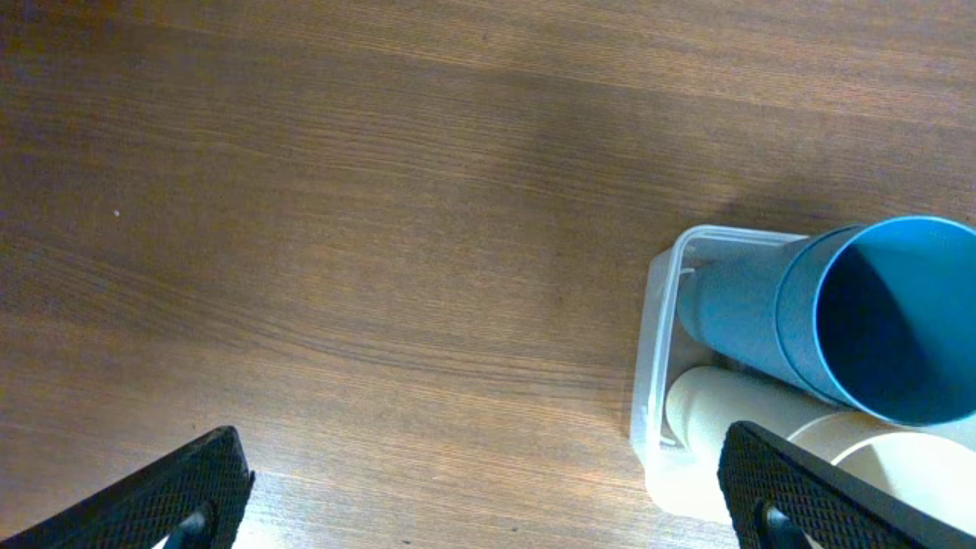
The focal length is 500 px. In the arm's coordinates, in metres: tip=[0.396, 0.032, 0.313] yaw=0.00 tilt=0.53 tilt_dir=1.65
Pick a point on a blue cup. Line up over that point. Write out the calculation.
Blue cup: pixel (842, 310)
Where the gripper would land: (504, 345)
Gap right in the image: about 0.205 m
Gap up in the image: about 0.031 m
Image right, in the arm's axes = (cos(yaw), sin(yaw)) = (cos(0.00), sin(0.00)) = (1.000, 0.000)
Image up, in the arm's axes = (-sin(yaw), cos(yaw)) = (0.000, 1.000)
Move = gap right * image right + gap up * image up = 0.205 * (1.000, 0.000) + 0.031 * (0.000, 1.000) = (0.205, 0.031) m
Goal = tip + move = (0.396, 0.032) + (0.205, 0.031) = (0.601, 0.063) m
Distance to move = sqrt(0.205^2 + 0.031^2) = 0.207 m
Lined up before moving (within 0.02 m)? 0.207 >= 0.02, so no
